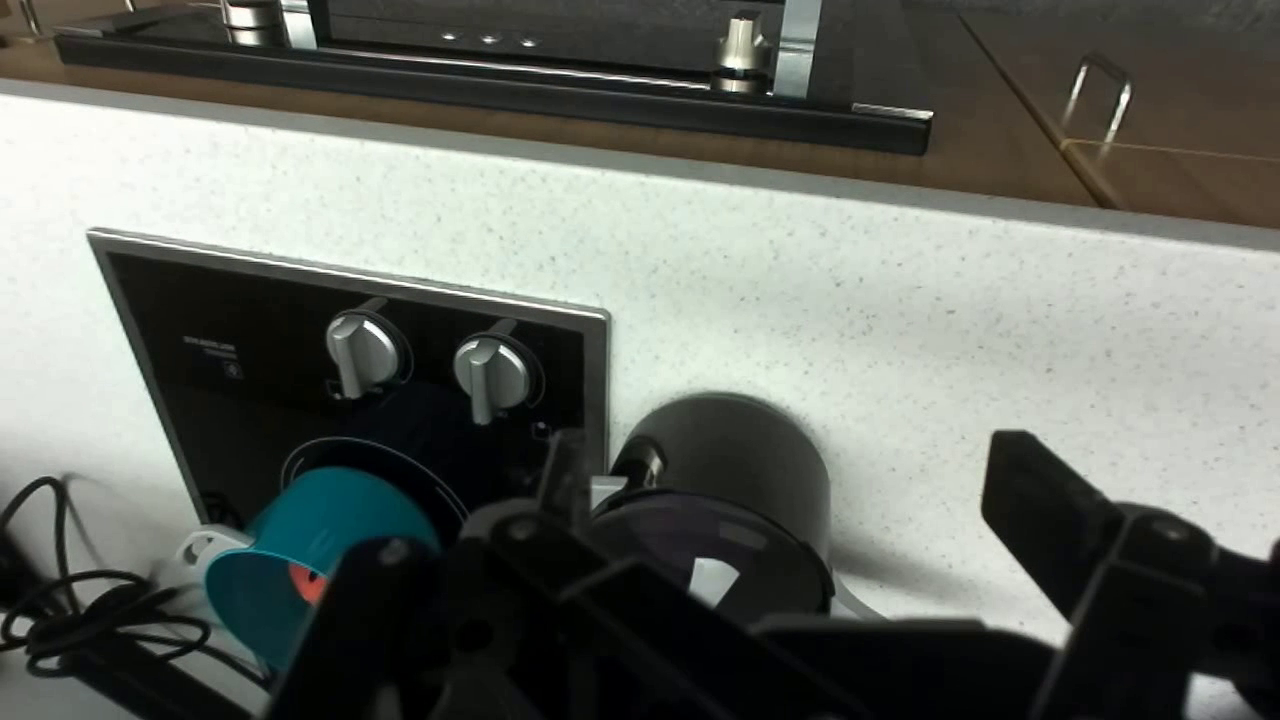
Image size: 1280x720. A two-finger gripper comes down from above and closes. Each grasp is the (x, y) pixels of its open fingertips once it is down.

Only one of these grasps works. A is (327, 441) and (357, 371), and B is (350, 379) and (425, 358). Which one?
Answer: B

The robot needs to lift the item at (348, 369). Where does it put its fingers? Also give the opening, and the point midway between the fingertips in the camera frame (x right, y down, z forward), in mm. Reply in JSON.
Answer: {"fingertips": [[331, 369], [413, 319]], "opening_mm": 70, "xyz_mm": [-147, -9, 395]}

